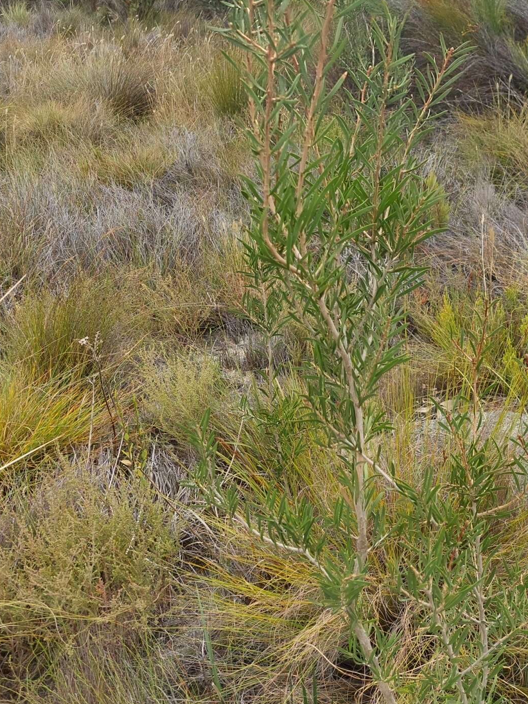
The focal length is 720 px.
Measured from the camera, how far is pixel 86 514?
184cm

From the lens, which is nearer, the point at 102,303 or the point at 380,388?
the point at 380,388

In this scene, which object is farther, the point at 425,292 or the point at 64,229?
the point at 64,229

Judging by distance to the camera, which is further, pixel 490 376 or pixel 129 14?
pixel 129 14

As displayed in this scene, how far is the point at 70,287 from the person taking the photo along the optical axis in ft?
9.16

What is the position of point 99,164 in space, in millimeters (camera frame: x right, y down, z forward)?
(-933, -1067, 4116)

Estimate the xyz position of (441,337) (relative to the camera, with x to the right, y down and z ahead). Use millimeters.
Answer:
(583, -49, 2344)

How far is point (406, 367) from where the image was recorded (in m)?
2.11

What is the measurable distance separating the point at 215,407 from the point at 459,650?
101 centimetres

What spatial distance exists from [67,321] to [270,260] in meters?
1.92

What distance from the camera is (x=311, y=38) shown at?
709 mm

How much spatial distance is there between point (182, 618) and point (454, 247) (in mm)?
2046

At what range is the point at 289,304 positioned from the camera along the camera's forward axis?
3.21 feet

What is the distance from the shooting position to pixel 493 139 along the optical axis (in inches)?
148

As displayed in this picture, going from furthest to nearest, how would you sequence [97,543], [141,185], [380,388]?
1. [141,185]
2. [380,388]
3. [97,543]

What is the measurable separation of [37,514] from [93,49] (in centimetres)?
506

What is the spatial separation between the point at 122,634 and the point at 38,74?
199 inches

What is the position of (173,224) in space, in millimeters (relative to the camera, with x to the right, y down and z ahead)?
(-420, -596, 3374)

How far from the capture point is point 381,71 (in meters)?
1.09

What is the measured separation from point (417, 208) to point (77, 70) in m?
5.05

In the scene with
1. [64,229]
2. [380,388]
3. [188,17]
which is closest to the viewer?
[380,388]

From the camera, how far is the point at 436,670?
125 centimetres

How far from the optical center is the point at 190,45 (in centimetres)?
690
